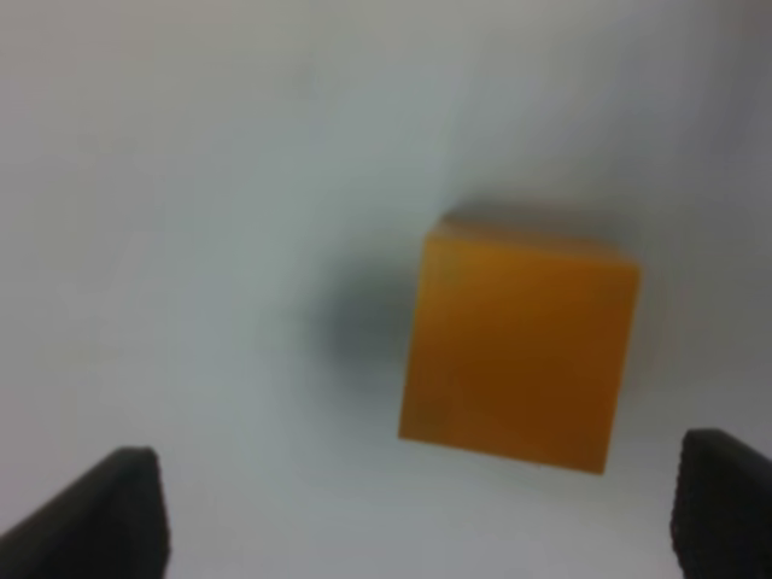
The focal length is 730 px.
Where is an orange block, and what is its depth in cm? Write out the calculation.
Location: (524, 316)
Edges: (414, 326), (622, 362)
Size in the image = √((622 − 414)² + (362 − 326)²) = 211 px
Physical size ≈ 3.7 cm
Distance from the camera = focal length × physical size ÷ size in the image = 730 × 3.7 ÷ 211 = 12.8 cm
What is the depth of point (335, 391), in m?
0.175
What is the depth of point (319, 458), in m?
0.177
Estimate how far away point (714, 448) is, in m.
0.108
